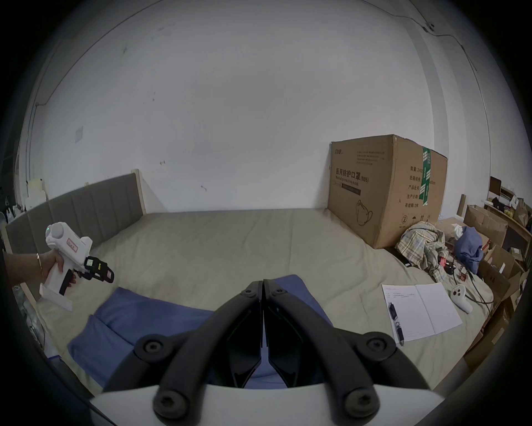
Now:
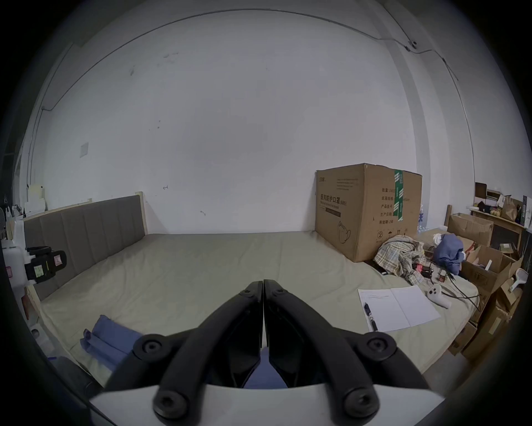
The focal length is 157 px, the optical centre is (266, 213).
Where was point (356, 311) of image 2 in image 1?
[378, 313]
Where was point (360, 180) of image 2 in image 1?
[388, 154]
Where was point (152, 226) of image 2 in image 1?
[150, 205]
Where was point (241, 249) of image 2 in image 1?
[245, 229]
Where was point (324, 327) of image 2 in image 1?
on the gripper
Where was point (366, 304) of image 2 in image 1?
[391, 304]
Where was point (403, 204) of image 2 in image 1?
[429, 187]
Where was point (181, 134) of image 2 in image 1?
[178, 103]
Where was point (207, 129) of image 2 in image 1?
[207, 96]
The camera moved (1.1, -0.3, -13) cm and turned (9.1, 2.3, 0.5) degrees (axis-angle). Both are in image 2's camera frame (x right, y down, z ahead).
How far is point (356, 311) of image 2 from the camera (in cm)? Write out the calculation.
In image 1: (378, 313)
Lens distortion: too large to triangulate
Estimated depth ≈ 38.9 cm
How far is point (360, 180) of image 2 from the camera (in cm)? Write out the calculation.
In image 1: (388, 154)
Lens distortion: too large to triangulate
Estimated depth ≈ 66.4 cm
